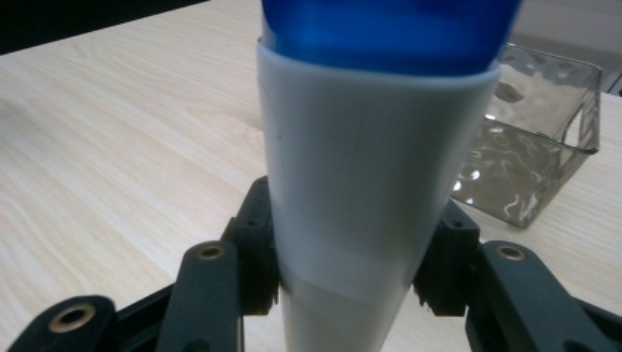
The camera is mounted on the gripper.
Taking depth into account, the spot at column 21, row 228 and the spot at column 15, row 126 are 14.5 cm apart.
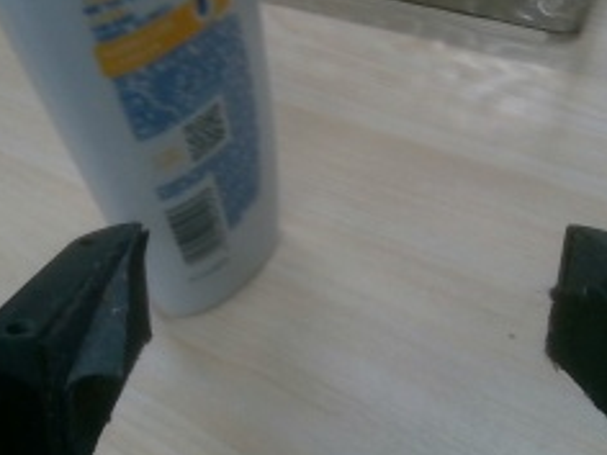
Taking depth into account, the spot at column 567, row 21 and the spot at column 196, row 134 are 20.7 cm apart.
